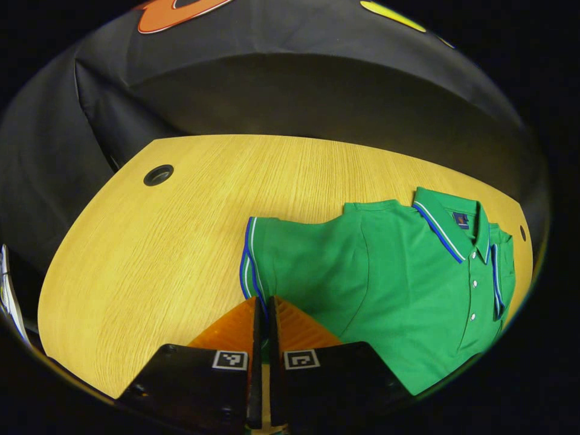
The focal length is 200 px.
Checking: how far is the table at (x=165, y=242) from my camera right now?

Roughly 6.2 inches

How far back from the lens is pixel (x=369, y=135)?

Roughly 10.4 inches

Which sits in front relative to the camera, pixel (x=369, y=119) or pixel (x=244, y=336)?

Pixel (x=244, y=336)

